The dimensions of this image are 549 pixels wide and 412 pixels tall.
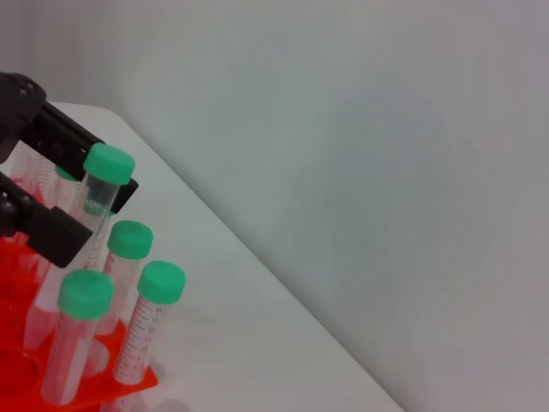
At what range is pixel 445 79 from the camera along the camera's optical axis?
395mm

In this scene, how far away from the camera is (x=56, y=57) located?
83.2 cm

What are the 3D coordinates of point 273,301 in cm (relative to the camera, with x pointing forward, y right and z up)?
(50.1, -0.7, -9.1)

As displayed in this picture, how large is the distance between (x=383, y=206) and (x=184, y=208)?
24.1 centimetres

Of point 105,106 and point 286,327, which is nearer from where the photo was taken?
point 286,327

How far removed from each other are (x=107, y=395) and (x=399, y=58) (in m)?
0.321

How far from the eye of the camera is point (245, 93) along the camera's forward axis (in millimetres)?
546

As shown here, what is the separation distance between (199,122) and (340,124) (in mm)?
204

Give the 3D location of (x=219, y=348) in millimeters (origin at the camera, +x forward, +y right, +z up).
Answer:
(419, -49, -114)

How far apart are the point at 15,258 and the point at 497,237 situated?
328mm

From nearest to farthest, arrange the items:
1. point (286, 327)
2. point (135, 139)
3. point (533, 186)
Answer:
1. point (533, 186)
2. point (286, 327)
3. point (135, 139)

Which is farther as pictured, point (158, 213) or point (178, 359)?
point (158, 213)

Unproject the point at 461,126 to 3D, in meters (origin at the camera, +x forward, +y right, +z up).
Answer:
(0.390, 0.135, 0.060)

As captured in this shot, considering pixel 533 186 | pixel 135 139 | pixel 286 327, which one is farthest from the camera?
pixel 135 139

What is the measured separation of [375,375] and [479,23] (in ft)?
0.997

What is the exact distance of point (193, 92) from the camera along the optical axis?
606 millimetres

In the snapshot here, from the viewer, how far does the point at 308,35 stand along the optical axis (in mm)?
481

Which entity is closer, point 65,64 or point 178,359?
point 178,359

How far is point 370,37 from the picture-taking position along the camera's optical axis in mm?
436

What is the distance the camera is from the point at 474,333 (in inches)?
15.82

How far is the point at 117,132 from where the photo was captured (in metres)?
0.682

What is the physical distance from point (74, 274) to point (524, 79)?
0.309 metres

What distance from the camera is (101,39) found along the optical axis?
0.731 metres
